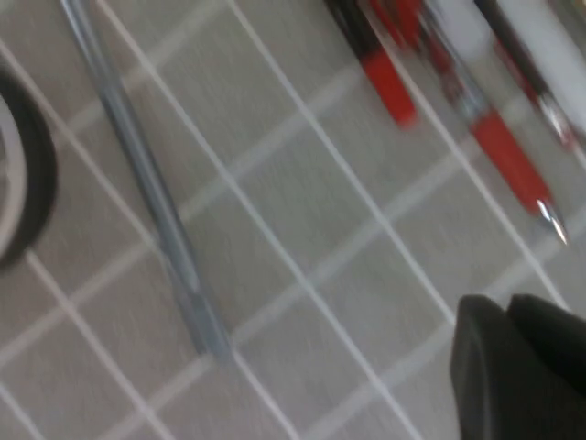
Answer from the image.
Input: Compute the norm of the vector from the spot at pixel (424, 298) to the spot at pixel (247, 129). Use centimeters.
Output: Approx. 9.7 cm
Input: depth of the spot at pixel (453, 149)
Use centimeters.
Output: Approx. 21.9 cm
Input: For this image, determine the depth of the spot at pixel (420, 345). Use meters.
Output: Approx. 0.223 m
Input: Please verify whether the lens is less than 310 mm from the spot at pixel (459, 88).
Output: Yes
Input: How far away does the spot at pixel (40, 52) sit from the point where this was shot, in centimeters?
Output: Approx. 21.0 cm
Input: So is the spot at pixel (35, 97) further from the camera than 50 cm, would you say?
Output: No
